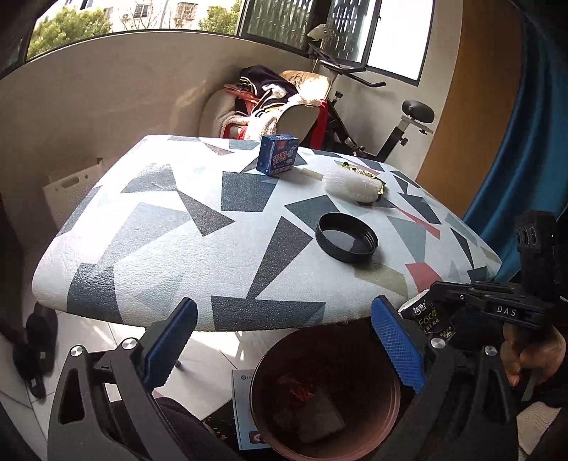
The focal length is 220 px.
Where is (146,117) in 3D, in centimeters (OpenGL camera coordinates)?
(-72.6, 63.4, -87.3)

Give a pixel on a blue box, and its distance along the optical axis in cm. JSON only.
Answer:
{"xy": [278, 160], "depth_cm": 44.0}

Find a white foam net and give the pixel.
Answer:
[350,184]

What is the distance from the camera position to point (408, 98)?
1.070m

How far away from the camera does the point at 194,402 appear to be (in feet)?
1.466

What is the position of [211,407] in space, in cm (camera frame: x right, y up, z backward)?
(-20.0, -48.2, -44.8)

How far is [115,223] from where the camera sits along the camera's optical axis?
247mm

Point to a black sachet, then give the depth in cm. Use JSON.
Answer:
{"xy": [431, 317], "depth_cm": 17.9}

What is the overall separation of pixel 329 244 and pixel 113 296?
267 mm

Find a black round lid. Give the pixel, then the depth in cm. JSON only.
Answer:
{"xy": [347, 242], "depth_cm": 31.7}

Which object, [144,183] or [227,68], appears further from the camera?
[227,68]

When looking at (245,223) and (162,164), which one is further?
(162,164)

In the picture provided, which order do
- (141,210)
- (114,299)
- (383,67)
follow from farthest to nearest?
(383,67) → (141,210) → (114,299)

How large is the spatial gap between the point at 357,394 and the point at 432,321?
30.6 centimetres

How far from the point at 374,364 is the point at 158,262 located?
15.94 inches

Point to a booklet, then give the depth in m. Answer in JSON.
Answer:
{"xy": [241, 408], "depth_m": 0.418}

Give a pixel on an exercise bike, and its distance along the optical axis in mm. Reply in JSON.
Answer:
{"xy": [418, 111], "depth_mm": 875}

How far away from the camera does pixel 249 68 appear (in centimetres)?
100.8

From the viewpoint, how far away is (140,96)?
77.2 cm

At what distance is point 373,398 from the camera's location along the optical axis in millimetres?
311

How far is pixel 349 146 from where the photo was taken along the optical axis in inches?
43.12

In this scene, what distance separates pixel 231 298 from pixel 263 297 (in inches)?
1.29

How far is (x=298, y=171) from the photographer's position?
19.60 inches
